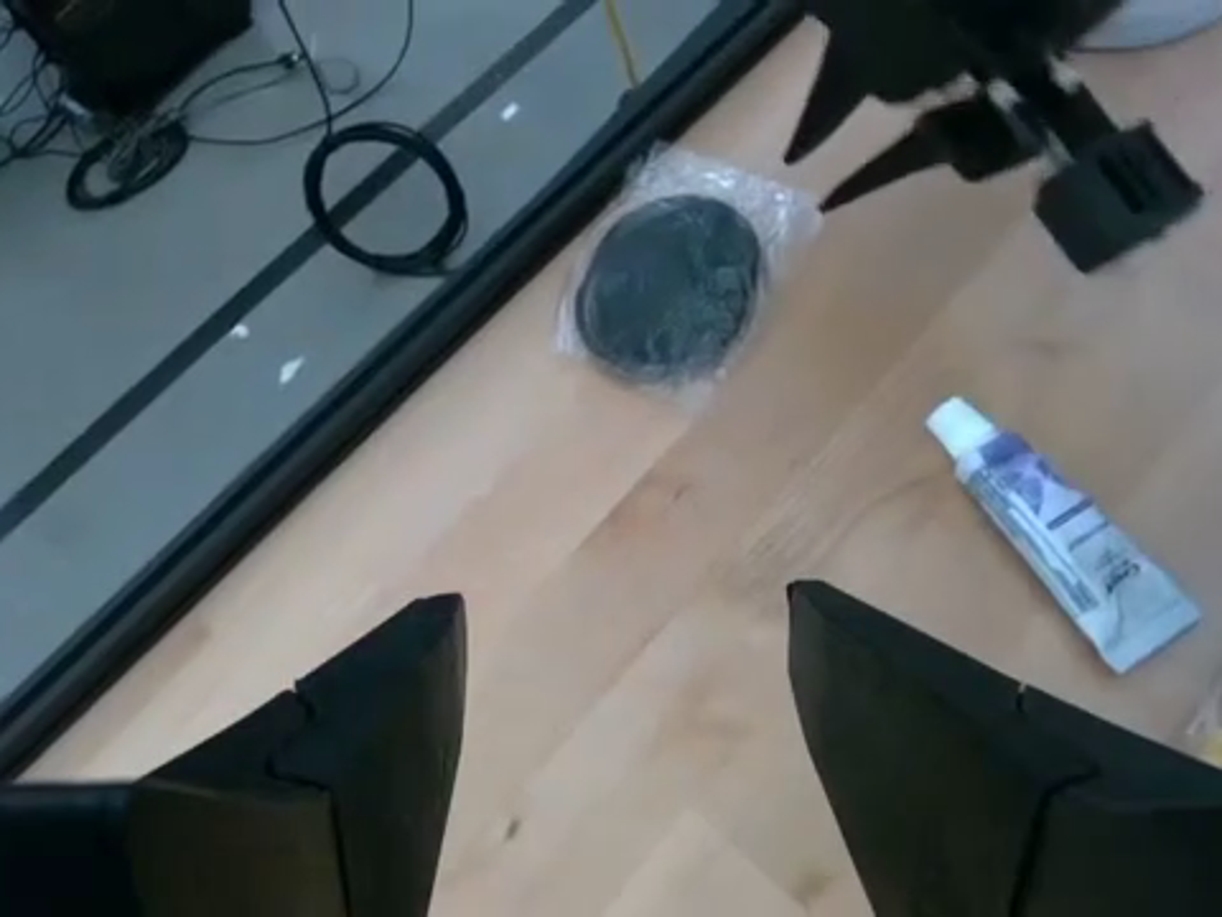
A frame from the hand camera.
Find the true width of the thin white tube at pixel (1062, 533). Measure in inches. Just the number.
1.1
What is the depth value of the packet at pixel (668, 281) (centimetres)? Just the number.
36.3
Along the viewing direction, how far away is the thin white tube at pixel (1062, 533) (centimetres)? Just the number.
26.9
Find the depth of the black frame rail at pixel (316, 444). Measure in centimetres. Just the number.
36.3
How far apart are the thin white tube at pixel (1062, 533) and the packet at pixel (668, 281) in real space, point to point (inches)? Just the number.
7.1
